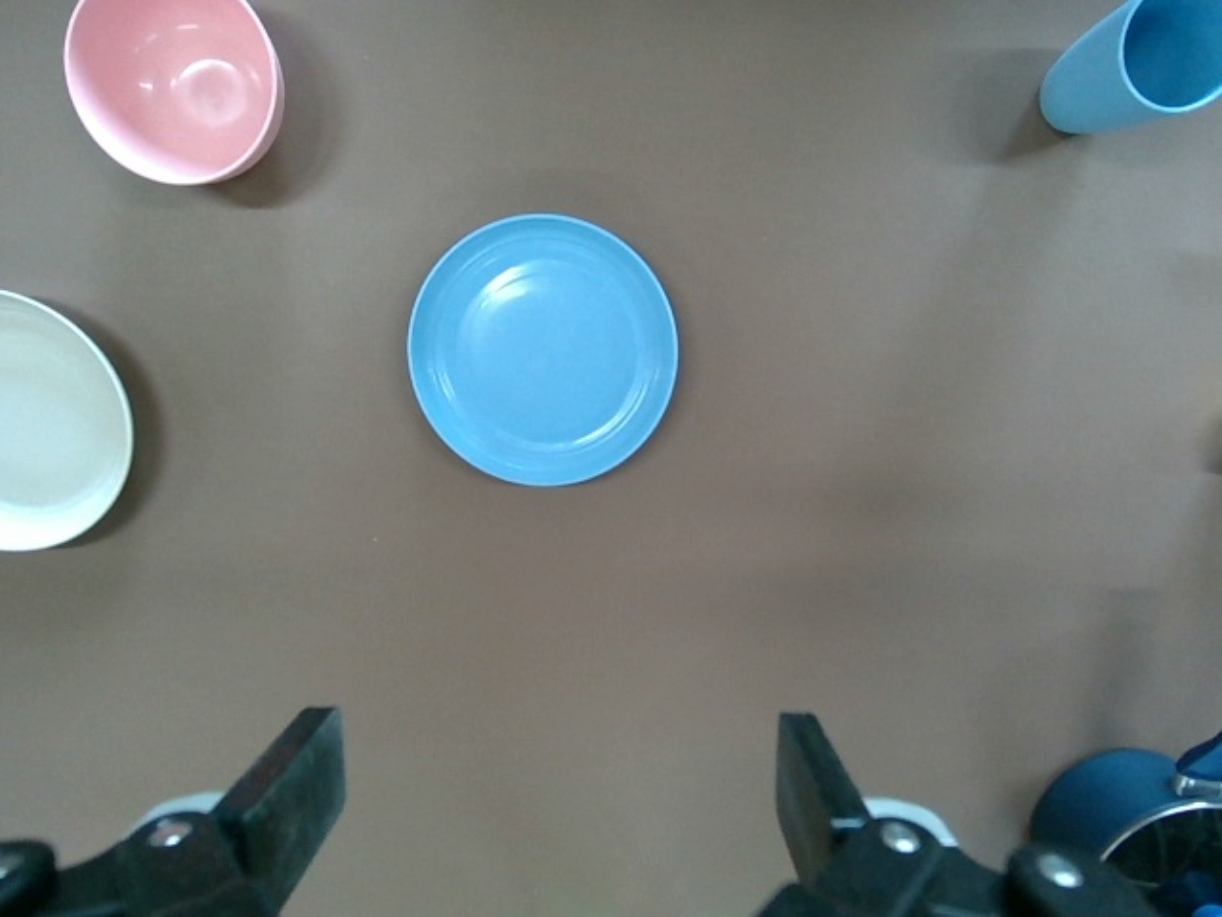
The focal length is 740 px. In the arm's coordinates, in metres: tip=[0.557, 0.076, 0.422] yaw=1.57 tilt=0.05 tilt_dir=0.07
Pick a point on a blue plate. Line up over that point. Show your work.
Blue plate: at (541, 333)
Where the gripper would land: (594, 451)
Error right in the picture ≈ -0.039 m
Error up in the picture ≈ 0.091 m
Picture right, in the arm's axes = (cos(yaw), sin(yaw)) = (cos(1.57), sin(1.57)) = (0.001, 1.000)
Picture up, in the arm's axes = (-sin(yaw), cos(yaw)) = (-1.000, 0.001)
Move = error right × picture right + error up × picture up = -0.039 × (0.001, 1.000) + 0.091 × (-1.000, 0.001) = (-0.091, -0.039) m
Goal = tip + move = (0.557, 0.076) + (-0.091, -0.039) = (0.466, 0.037) m
Length of the move = √((-0.091)² + (-0.039)²) = 0.099 m
Lined up already (within 0.02 m)? 0.099 ≥ 0.02, so no
